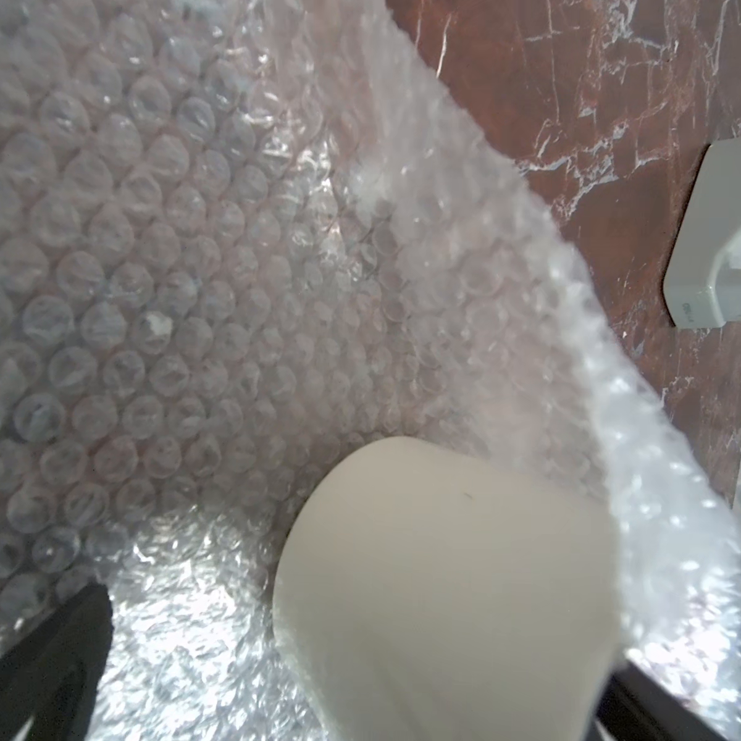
For alignment with the bubble wrap seen at (x=130, y=251), the direction of travel is left.
The end-effector-frame vertical offset from the gripper line to the bubble wrap seen at (x=130, y=251) comes out to 67 millimetres up.
Seen from the camera, the bubble wrap seen at (x=130, y=251) lies at a depth of 95 millimetres.
